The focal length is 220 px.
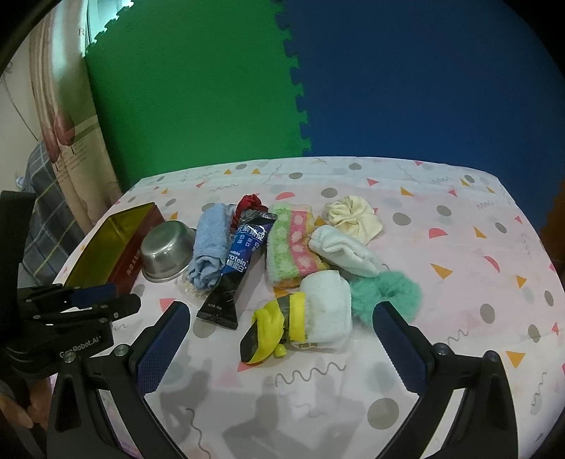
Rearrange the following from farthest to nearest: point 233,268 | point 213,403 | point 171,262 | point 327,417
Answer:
point 171,262 → point 233,268 → point 213,403 → point 327,417

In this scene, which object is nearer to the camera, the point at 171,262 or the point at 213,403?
the point at 213,403

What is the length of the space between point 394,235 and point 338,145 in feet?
1.031

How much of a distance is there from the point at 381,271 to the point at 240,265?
0.178m

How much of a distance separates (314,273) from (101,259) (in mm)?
480

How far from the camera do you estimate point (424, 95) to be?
339 millimetres

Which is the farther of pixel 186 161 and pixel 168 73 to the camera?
pixel 186 161

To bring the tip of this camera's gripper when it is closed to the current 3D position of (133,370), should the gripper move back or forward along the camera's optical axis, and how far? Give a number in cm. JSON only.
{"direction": "back", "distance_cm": 7.4}

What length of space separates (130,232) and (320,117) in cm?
55.4

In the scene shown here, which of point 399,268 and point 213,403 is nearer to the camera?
point 213,403

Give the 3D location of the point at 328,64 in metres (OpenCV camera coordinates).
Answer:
(0.106, -0.397, 0.363)

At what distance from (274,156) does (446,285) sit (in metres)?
0.507

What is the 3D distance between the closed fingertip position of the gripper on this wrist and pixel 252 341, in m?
0.099

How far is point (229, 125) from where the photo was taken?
53.2cm

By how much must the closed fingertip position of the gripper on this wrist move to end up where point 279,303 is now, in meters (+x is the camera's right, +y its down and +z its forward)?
(-0.002, 0.022, 0.067)

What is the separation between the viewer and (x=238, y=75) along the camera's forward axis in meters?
0.428

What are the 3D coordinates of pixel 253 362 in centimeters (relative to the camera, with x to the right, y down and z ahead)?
(-2.8, 12.0, 18.8)

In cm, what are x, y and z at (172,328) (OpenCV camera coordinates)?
(-5.1, 4.2, 8.8)

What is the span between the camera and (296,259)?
0.255 metres

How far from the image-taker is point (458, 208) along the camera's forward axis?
1.029 feet

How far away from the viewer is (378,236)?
30.1cm

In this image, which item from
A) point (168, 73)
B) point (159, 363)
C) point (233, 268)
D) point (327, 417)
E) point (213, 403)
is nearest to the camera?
point (159, 363)

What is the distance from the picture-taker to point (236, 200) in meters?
0.436

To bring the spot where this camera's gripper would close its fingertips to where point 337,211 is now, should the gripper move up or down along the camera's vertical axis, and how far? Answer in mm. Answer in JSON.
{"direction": "up", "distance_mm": 79}

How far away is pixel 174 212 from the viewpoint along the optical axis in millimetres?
456

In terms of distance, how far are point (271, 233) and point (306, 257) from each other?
0.061m

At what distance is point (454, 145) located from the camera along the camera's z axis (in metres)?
0.390
